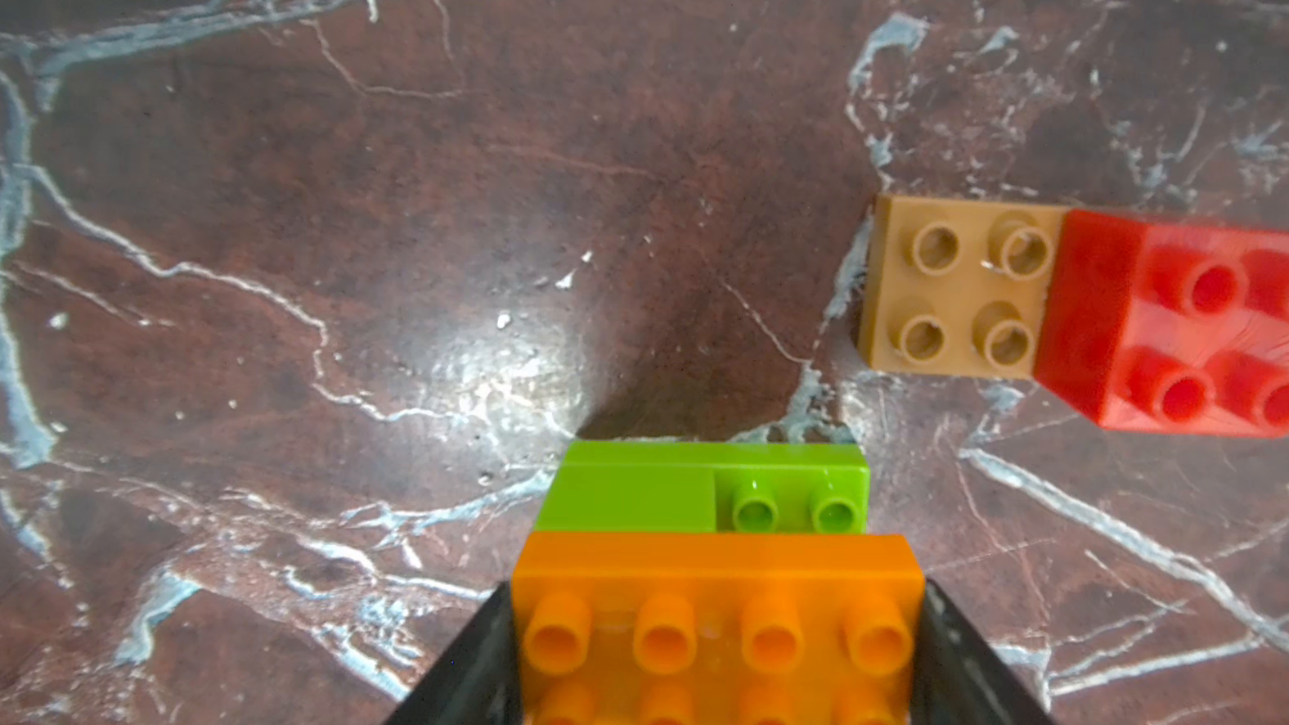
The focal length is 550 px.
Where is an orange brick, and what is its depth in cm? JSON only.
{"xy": [712, 646], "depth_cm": 8.4}
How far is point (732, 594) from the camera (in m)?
0.08
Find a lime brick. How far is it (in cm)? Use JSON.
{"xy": [630, 502], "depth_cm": 9.8}
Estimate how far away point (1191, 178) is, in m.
0.11
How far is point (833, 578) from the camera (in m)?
0.08
